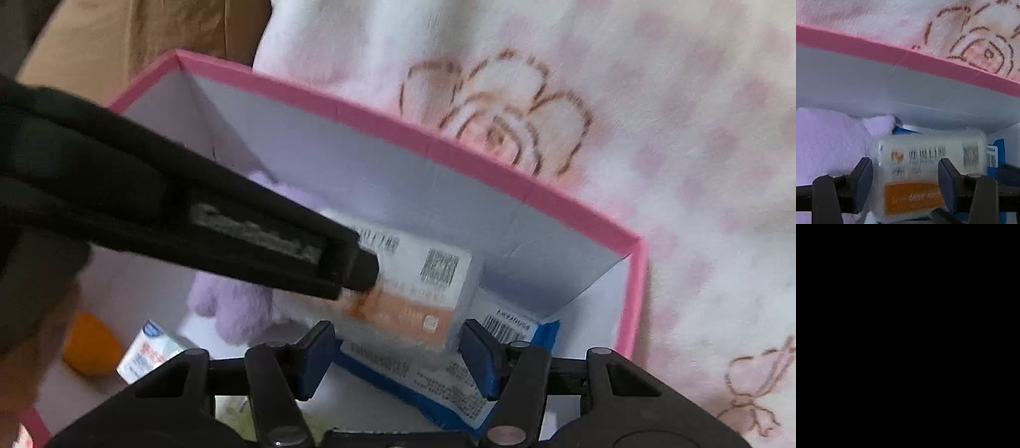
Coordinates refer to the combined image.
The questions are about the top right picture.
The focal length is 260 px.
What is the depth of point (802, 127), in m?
0.168
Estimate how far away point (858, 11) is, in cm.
14.6
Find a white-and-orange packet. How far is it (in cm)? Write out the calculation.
Pixel: (917, 174)
Opposite edges: (923, 132), (932, 211)
Size in the image = sqrt((932 - 923)**2 + (211 - 132)**2) = 80 px
Real size ~ 5.3 cm
Distance = focal length * real size / size in the image = 260 * 5.3 / 80 = 17.2 cm
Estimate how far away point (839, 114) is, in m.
0.182
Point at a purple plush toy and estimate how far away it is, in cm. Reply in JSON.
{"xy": [817, 142], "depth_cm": 16.6}
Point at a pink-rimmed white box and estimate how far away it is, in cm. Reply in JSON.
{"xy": [867, 47], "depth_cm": 12.5}
